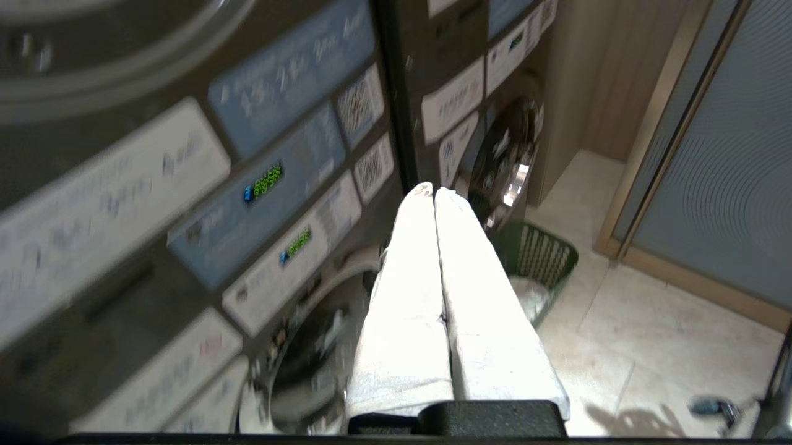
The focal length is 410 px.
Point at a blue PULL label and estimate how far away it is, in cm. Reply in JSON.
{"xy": [262, 94], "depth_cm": 49.2}
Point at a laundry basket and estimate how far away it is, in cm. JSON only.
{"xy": [537, 257], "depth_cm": 142.3}
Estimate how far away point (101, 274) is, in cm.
39.5
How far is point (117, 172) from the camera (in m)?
0.379
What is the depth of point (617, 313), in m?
1.471
